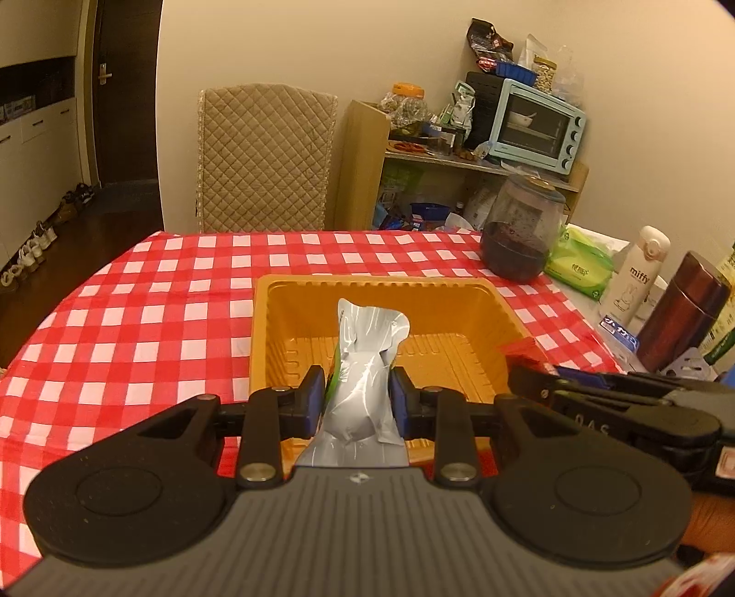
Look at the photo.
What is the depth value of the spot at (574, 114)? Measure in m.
Around 1.000 meters

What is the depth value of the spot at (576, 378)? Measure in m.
Around 0.187 meters

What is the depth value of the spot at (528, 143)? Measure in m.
Around 1.081 meters

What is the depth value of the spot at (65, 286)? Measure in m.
Around 1.353 meters

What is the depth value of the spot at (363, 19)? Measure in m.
Around 0.947 meters

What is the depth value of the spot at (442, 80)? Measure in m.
Around 1.139 meters

